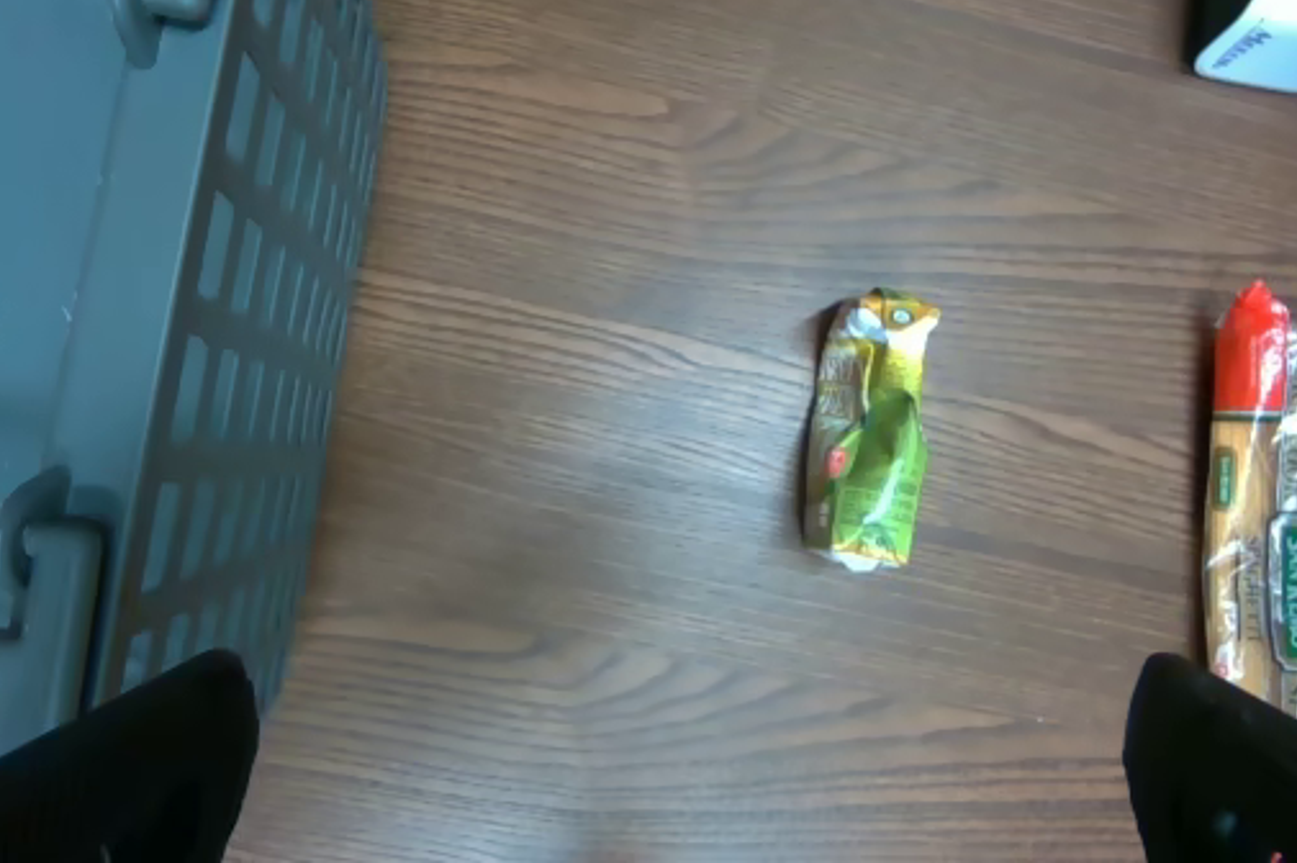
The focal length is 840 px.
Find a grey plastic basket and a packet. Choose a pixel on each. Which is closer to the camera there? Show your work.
Grey plastic basket: at (96, 556), depth ≈ 16.1 cm
Packet: at (866, 450), depth ≈ 39.2 cm
Compare the depths: 16.1 < 39.2
Answer: grey plastic basket
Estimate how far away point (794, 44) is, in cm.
45.1
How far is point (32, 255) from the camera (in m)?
0.40
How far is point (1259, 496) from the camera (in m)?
0.43
